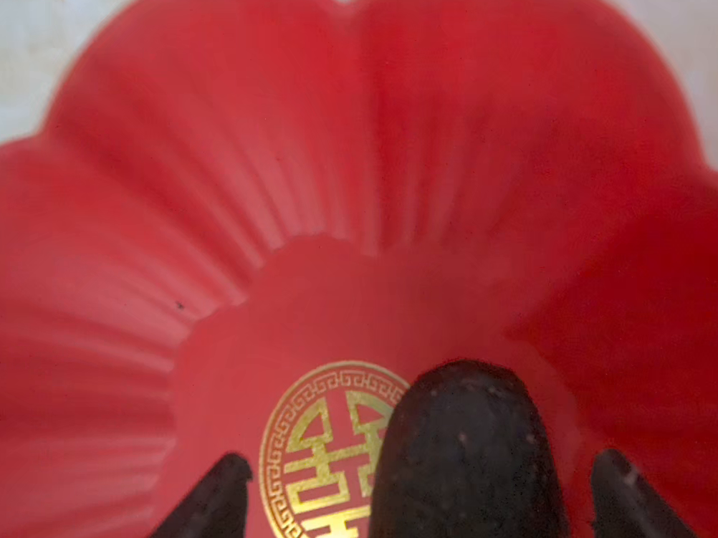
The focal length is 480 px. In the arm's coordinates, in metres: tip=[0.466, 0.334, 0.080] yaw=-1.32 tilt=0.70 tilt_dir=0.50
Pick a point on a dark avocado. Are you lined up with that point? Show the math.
Dark avocado: at (464, 488)
Spot straight below the gripper: (417, 465)
Gap right in the picture: about 0.010 m
Gap up in the picture: about -0.004 m
Picture right, in the arm's axes = (cos(yaw), sin(yaw)) = (cos(-1.32), sin(-1.32)) = (0.248, -0.969)
Picture up, in the arm's axes = (-sin(yaw), cos(yaw)) = (0.969, 0.248)
Move = gap right * picture right + gap up * picture up = 0.010 * (0.248, -0.969) + (-0.004) * (0.969, 0.248) = (-0.001, -0.011) m
Goal = tip + move = (0.466, 0.334) + (-0.001, -0.011) = (0.465, 0.323) m
Distance to move = sqrt((-0.001)^2 + (-0.011)^2) = 0.011 m
Lined up (within 0.02 m)? 0.011 < 0.02, so yes
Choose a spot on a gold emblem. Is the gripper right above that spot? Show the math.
Gold emblem: at (327, 472)
Spot straight below the gripper: (417, 465)
Gap right in the picture: about -0.037 m
Gap up in the picture: about -0.015 m
Picture right, in the arm's axes = (cos(yaw), sin(yaw)) = (cos(-1.32), sin(-1.32)) = (0.248, -0.969)
Picture up, in the arm's axes = (-sin(yaw), cos(yaw)) = (0.969, 0.248)
Move = gap right * picture right + gap up * picture up = -0.037 * (0.248, -0.969) + (-0.015) * (0.969, 0.248) = (-0.024, 0.032) m
Goal = tip + move = (0.466, 0.334) + (-0.024, 0.032) = (0.442, 0.366) m
Distance to move = sqrt((-0.024)^2 + 0.032^2) = 0.040 m
Lined up (within 0.02 m)? 0.040 >= 0.02, so no
